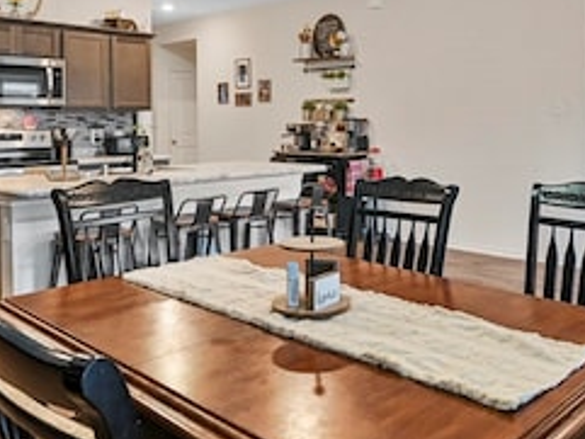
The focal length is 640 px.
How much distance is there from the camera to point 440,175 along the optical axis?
573cm

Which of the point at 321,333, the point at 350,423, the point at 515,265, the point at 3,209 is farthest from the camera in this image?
the point at 515,265

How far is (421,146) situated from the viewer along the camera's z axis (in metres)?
5.83

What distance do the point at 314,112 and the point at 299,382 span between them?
568 centimetres

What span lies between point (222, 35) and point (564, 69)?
4551 millimetres

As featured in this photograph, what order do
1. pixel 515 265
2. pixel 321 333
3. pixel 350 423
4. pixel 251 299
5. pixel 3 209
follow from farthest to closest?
pixel 515 265 > pixel 3 209 > pixel 251 299 > pixel 321 333 > pixel 350 423

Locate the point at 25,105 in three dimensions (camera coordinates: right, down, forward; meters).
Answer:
(-2.14, -0.97, 5.41)

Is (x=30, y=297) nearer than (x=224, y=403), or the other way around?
(x=224, y=403)

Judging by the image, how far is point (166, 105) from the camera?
9457mm

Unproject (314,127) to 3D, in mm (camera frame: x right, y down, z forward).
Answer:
(252, -977, 6527)

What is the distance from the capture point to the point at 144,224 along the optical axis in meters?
2.66

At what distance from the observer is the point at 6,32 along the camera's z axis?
5267 millimetres

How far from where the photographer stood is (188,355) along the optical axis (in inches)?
54.4

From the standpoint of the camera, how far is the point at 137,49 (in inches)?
237

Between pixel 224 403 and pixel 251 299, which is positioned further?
pixel 251 299

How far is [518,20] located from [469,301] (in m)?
4.03

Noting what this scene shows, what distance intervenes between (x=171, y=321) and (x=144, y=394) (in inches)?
15.4

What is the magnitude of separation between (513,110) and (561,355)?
4.24 meters

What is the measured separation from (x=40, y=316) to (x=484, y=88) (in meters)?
4.44

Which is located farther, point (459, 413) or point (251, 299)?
point (251, 299)

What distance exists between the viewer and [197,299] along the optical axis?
1.74 meters

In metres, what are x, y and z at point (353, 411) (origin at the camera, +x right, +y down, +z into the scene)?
(0.11, 0.30, 1.10)

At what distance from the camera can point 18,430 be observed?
90cm
